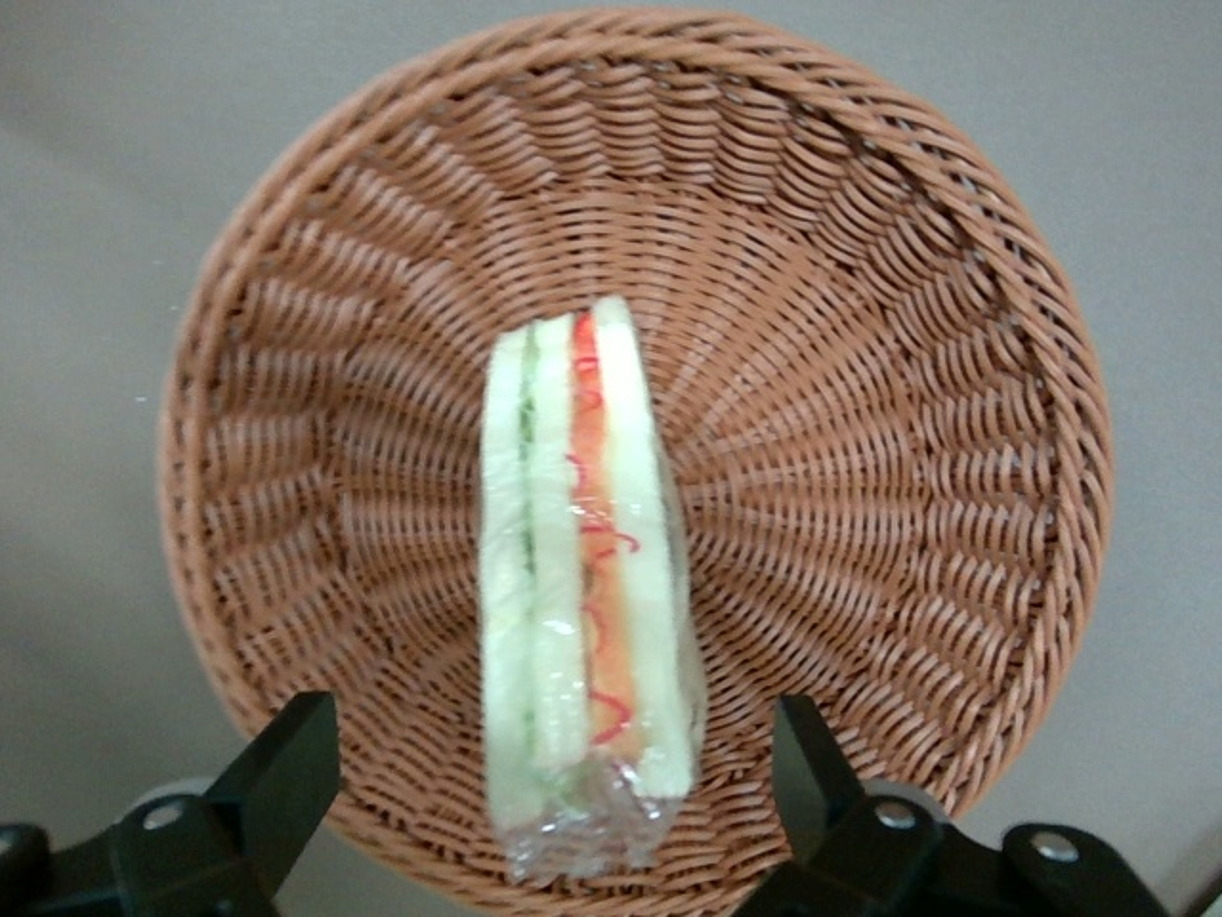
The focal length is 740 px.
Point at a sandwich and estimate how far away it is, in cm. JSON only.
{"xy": [579, 595], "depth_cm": 18.3}
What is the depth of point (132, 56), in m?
0.264
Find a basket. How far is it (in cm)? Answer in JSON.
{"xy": [917, 287], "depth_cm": 23.7}
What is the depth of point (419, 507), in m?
0.273
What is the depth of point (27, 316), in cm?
28.3
